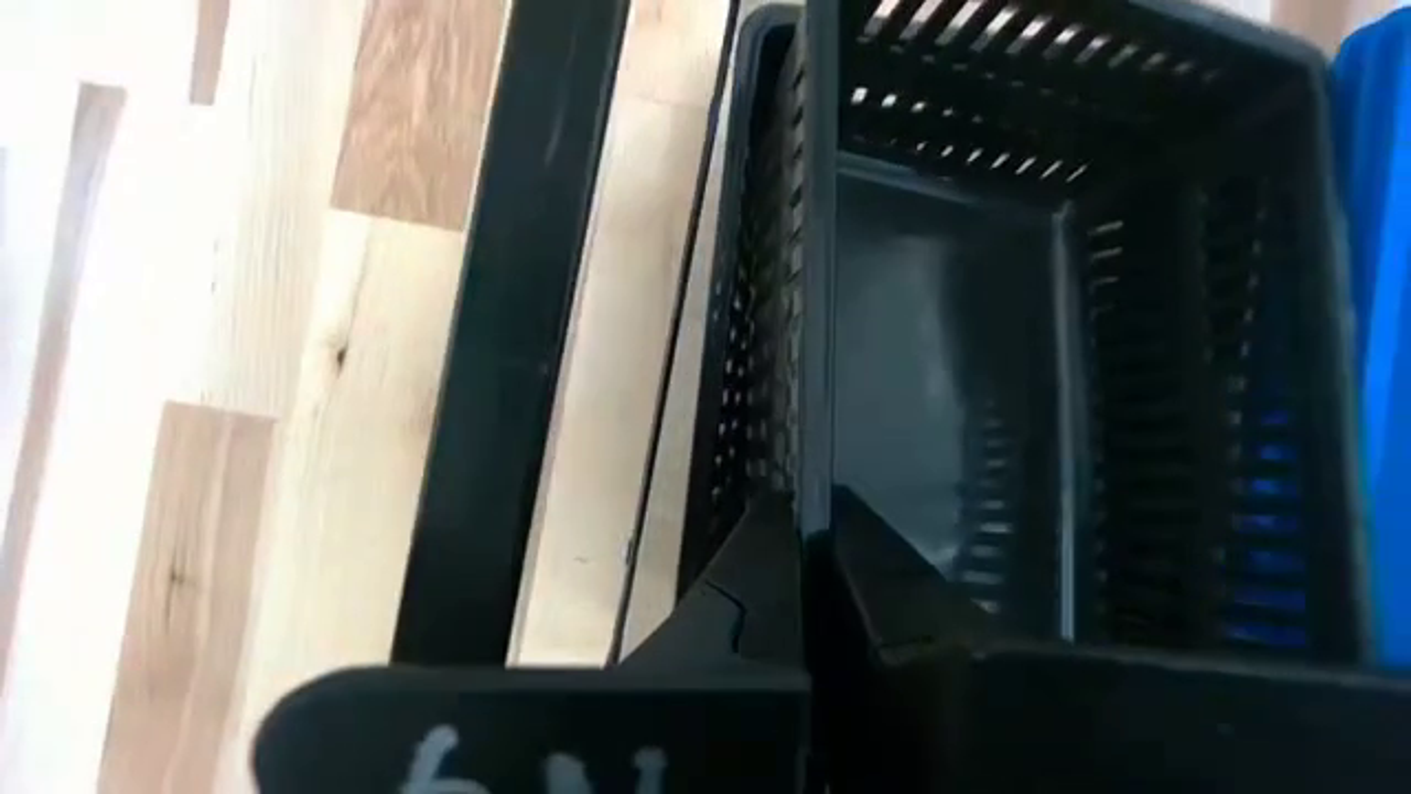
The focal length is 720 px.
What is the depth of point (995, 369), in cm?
19.5
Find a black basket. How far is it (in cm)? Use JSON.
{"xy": [1026, 331], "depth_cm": 19.7}
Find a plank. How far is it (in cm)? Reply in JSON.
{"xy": [179, 669], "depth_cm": 24.0}
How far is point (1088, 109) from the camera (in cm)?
16.3
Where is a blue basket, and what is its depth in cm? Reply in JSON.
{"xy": [1374, 58], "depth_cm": 13.8}
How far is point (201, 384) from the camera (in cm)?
23.9
